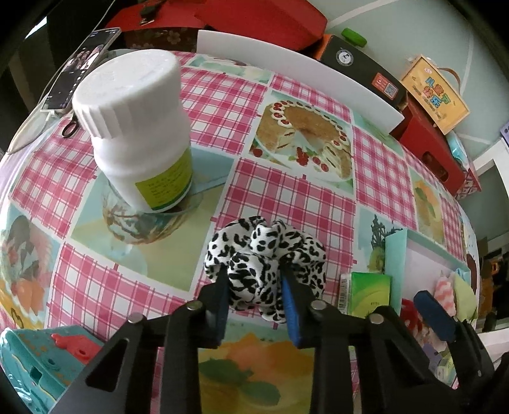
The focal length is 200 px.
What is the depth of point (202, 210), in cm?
14.4
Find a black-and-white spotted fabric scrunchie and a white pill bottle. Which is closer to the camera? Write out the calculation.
Black-and-white spotted fabric scrunchie: pixel (251, 246), depth ~ 11.9 cm
White pill bottle: pixel (128, 104), depth ~ 4.8 cm
Depths: 4.8 < 11.9
Closer: white pill bottle
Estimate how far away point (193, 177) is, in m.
0.15
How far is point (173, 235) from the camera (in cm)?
13.3
